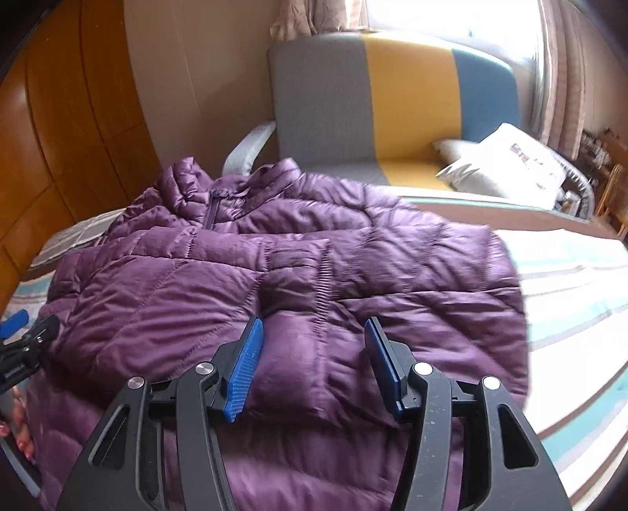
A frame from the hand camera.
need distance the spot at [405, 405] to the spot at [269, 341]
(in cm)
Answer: 7.8 cm
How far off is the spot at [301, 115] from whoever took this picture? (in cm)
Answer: 78.0 cm
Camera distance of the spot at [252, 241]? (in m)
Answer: 0.163 m
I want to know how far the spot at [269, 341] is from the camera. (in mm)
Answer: 120 mm
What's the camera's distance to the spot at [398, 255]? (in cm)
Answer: 15.7 cm
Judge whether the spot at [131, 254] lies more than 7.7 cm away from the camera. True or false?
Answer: True
